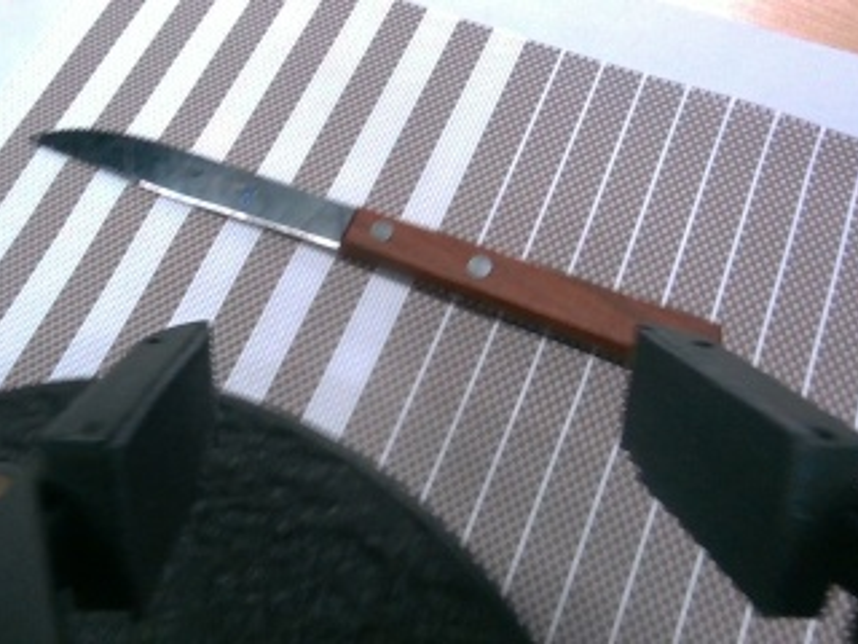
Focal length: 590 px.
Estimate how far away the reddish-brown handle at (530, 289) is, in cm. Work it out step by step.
Real span: about 1.4 cm
Edge pixels: (521, 319), (539, 265)
Span in the image = sqrt((539 - 521)^2 + (319 - 265)^2) = 57 px
Distance from the camera = focal length * real span / span in the image = 590 * 1.4 / 57 = 14.5 cm
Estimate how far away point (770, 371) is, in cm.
14.8
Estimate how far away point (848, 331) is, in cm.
15.0
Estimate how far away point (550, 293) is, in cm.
14.6
